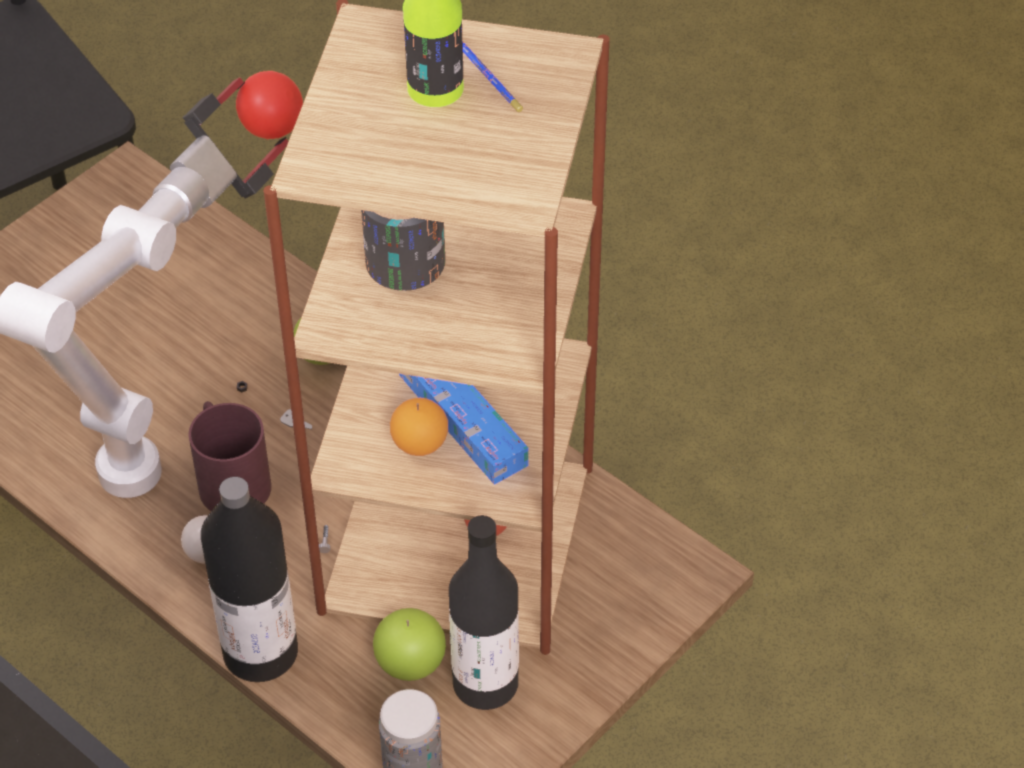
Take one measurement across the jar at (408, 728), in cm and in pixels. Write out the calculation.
Real size ≈ 6.4 cm
Edge pixels: (379, 730), (440, 727)
Size in the image = √((440 - 379)² + (730 - 727)²) = 61 px
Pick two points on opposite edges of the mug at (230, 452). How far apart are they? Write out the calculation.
Real size ≈ 8.6 cm
Edge pixels: (192, 458), (265, 448)
Size in the image = √((265 - 192)² + (458 - 448)²) = 74 px
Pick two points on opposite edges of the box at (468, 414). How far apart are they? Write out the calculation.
Real size ≈ 5.4 cm
Edge pixels: (449, 432), (486, 400)
Size in the image = √((486 - 449)² + (432 - 400)²) = 49 px
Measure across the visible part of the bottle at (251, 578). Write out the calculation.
Real size ≈ 8.6 cm
Edge pixels: (209, 586), (287, 572)
Size in the image = √((287 - 209)² + (586 - 572)²) = 79 px
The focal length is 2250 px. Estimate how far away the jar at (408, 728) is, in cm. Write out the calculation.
Distance = focal length × real size / size in the image = 2250 × 6.4 / 61 = 236.1 cm
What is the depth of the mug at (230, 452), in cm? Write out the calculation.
Distance = focal length × real size / size in the image = 2250 × 8.6 / 74 = 261.5 cm
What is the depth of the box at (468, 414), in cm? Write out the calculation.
Distance = focal length × real size / size in the image = 2250 × 5.4 / 49 = 248.0 cm
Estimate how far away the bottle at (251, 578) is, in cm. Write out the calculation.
Distance = focal length × real size / size in the image = 2250 × 8.6 / 79 = 244.9 cm
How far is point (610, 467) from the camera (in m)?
3.863
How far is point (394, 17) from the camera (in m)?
2.256
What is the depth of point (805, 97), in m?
4.452
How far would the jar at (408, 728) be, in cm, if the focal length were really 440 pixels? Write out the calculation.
Distance = focal length × real size / size in the image = 440 × 6.4 / 61 = 46.2 cm
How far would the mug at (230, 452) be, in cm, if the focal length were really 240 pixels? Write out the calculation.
Distance = focal length × real size / size in the image = 240 × 8.6 / 74 = 27.9 cm
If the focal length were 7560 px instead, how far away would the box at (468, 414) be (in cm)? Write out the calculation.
Distance = focal length × real size / size in the image = 7560 × 5.4 / 49 = 833.1 cm
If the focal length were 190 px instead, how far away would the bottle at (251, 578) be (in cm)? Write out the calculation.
Distance = focal length × real size / size in the image = 190 × 8.6 / 79 = 20.7 cm
